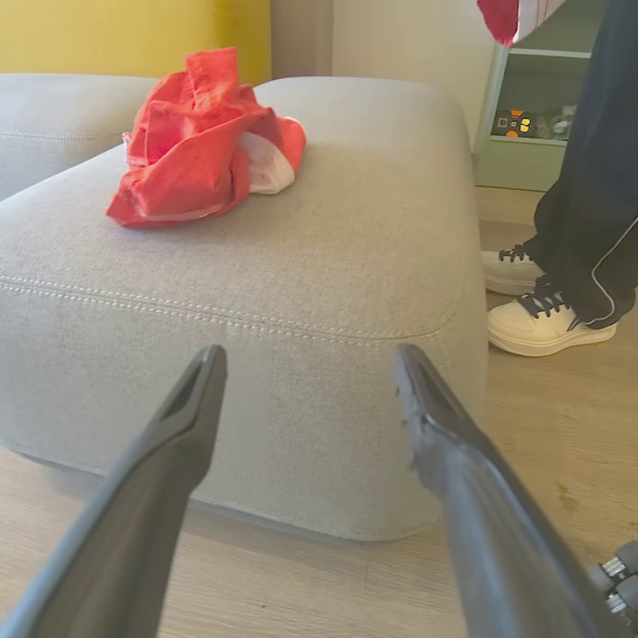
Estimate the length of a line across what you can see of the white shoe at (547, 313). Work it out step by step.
Physical size ~ 12.8 cm
Endpoints: (540, 285), (557, 351)
Size in the image = sqrt((557 - 540)**2 + (351 - 285)**2) = 68 px
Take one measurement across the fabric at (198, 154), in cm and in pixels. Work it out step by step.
Physical size ~ 15.9 cm
Endpoints: (120, 224), (258, 103)
Size in the image = sqrt((258 - 120)**2 + (224 - 103)**2) = 184 px
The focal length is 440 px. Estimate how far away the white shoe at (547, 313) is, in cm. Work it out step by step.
Depth = focal length * physical size / size in the image = 440 * 12.8 / 68 = 82.8 cm
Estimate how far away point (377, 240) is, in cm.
38.4
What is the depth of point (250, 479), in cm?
39.1
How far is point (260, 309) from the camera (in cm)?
33.3
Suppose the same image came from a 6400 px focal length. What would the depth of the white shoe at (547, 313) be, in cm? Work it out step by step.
Depth = focal length * physical size / size in the image = 6400 * 12.8 / 68 = 1204.7 cm
